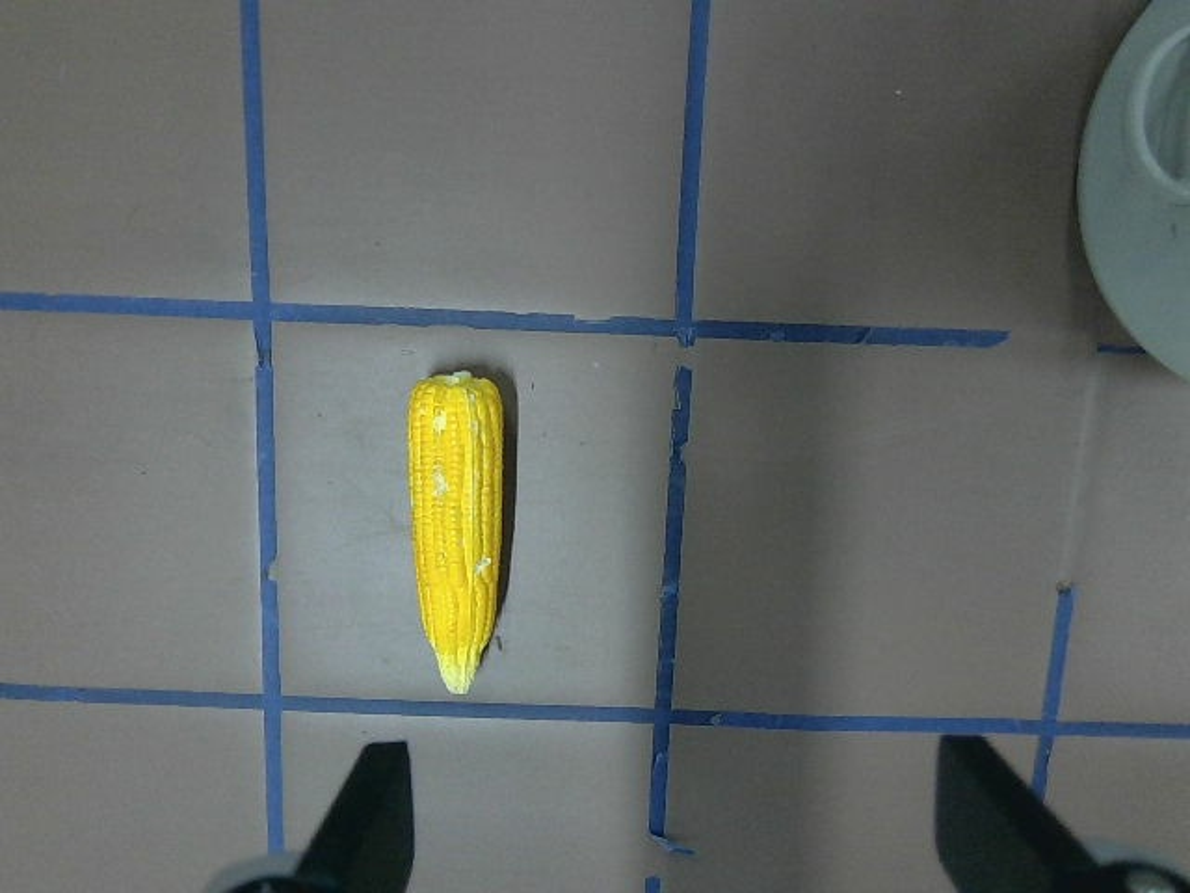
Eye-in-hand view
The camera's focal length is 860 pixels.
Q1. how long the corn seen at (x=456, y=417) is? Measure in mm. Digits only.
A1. 183

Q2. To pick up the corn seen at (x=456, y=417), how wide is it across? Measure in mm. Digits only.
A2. 47

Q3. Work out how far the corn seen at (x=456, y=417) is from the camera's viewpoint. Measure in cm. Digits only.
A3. 44.7

